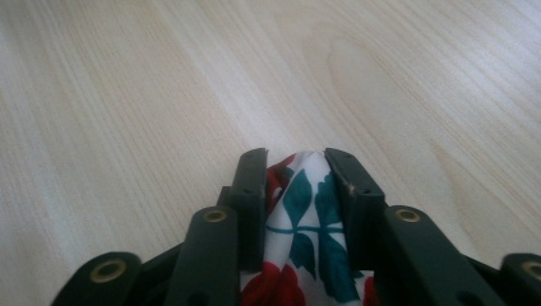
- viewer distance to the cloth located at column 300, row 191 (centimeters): 7.9
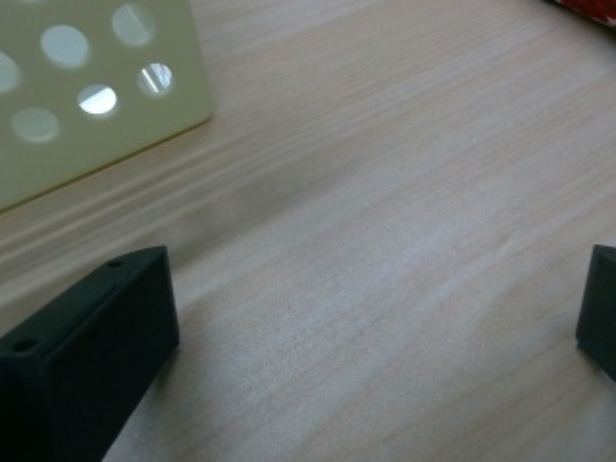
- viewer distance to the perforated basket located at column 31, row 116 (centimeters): 10.2
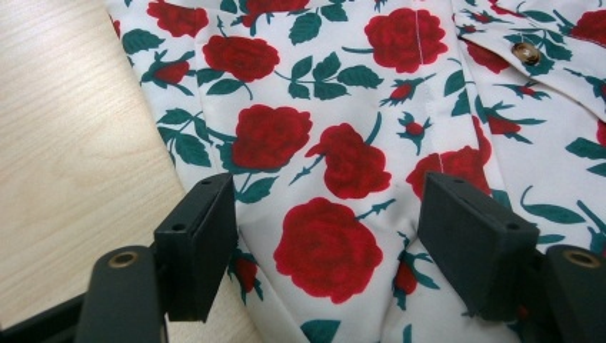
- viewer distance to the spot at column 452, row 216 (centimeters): 7.9
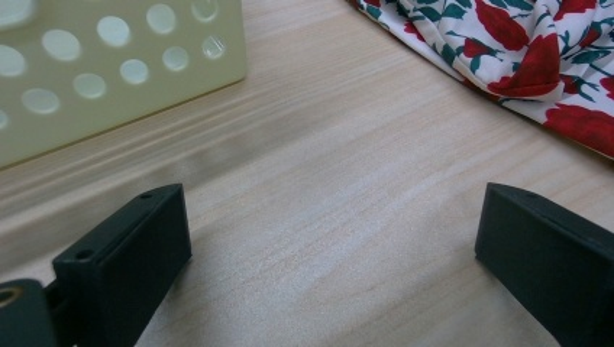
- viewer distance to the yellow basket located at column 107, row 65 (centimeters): 10.4
